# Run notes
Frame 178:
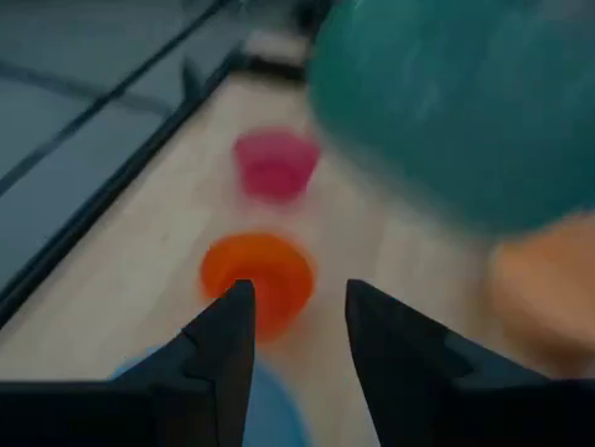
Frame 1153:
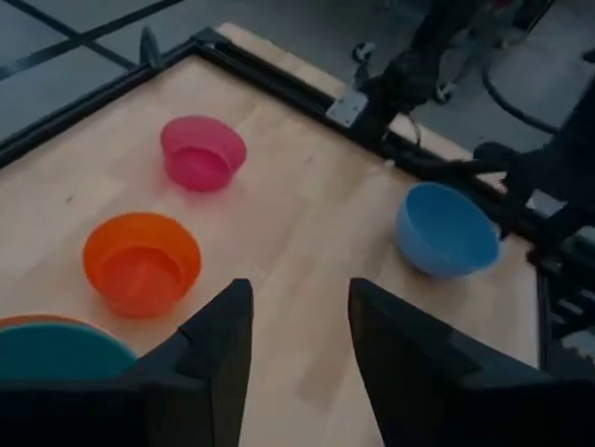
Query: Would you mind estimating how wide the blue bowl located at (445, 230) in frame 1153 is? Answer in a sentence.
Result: My estimate is 0.150 m.
